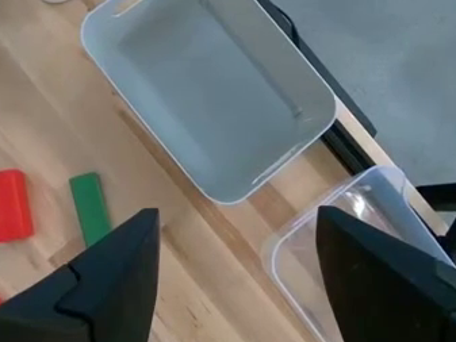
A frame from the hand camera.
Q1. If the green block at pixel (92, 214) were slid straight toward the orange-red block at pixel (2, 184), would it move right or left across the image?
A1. left

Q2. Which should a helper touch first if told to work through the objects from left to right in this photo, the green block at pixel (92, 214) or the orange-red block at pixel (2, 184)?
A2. the orange-red block

